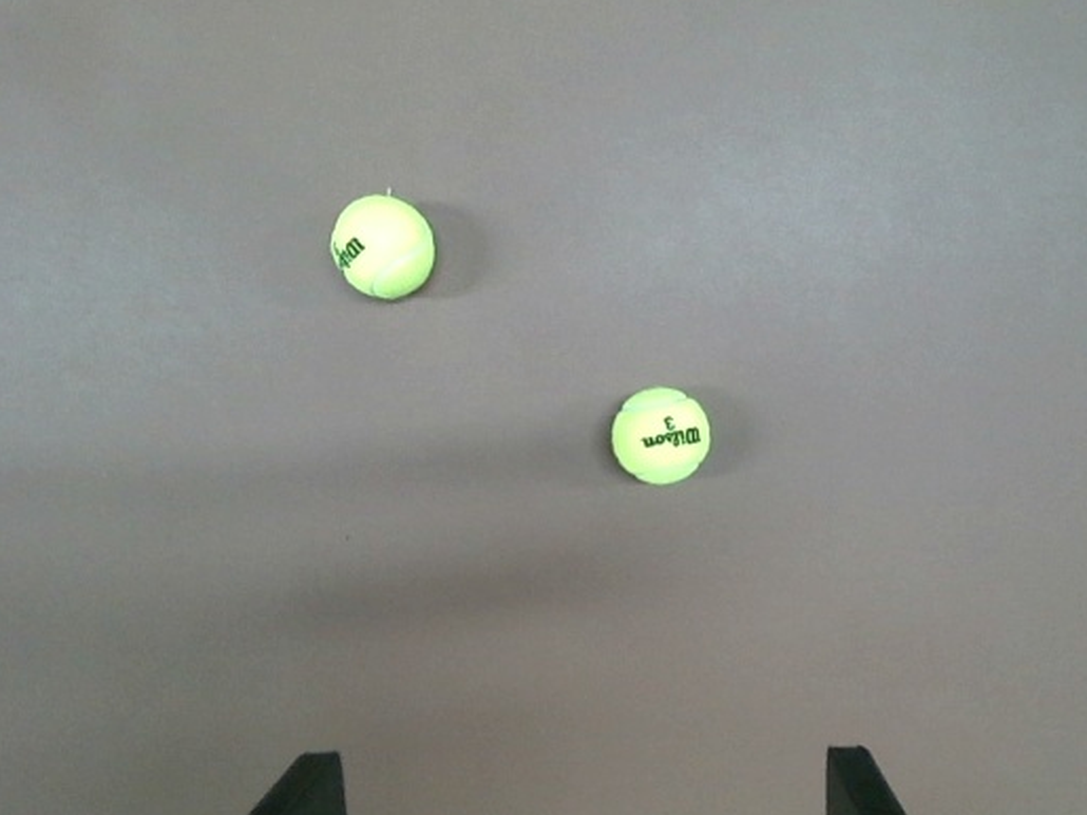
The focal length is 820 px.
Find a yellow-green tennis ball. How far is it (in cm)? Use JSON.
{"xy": [661, 429], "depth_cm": 55.1}
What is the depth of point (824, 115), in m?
0.57
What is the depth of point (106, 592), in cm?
64.0
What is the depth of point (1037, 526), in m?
0.62
